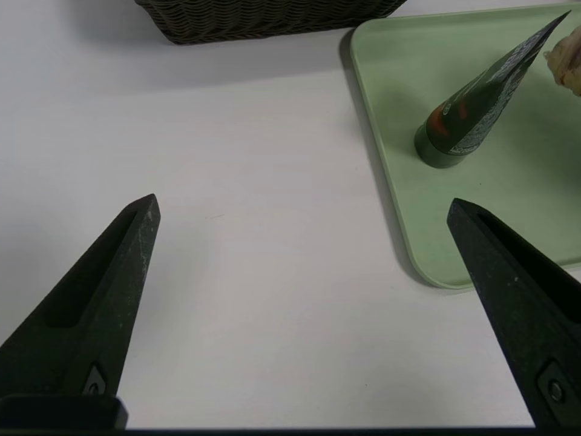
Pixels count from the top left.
Q1. What distance separates point x=497, y=394 from the camera? Give it in centimetres. A rough figure will do. Don't use digits.
A1. thirty centimetres

Q2. which one closer to camera, point x=559, y=126 or point x=436, y=305?
A2. point x=436, y=305

Q3. Point x=166, y=146: how much farther than point x=19, y=364? Give it in centimetres. A rough figure will do. Don't use digits.
A3. twenty-seven centimetres

Q4. Point x=455, y=280 is how far from the camera? Give it in centimetres. A rough figure will do. Don't use digits.
A4. thirty-two centimetres

Q5. Along the viewing direction, how far away is point x=48, y=247? Give it in centimetres. A rough figure will do. Don't use digits.
A5. twenty-nine centimetres

Q6. Measure point x=455, y=280 to point x=48, y=247, straight line. Give it in centimetres. A rough figure will do. Don't use digits.
A6. thirty-two centimetres

